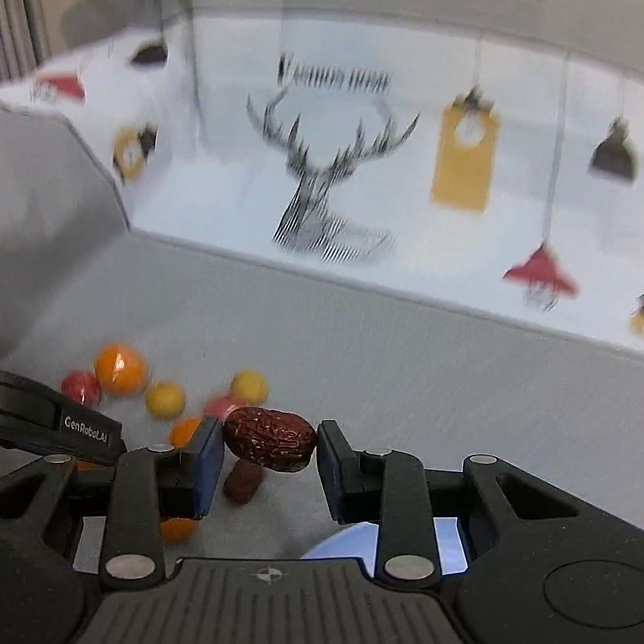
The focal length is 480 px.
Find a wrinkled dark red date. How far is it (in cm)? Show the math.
Location: (280, 441)
Edges: (263, 465), (274, 410)
Size in pixels = √((274 − 263)² + (465 − 410)²) = 56 px
Physical size ≈ 1.7 cm
Depth = focal length × physical size ÷ size in pixels = 480 × 1.7 ÷ 56 = 14.6 cm
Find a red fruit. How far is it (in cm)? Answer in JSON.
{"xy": [86, 390], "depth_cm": 32.4}
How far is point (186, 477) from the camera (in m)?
0.097
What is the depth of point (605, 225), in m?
0.404
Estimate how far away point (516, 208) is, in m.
0.438
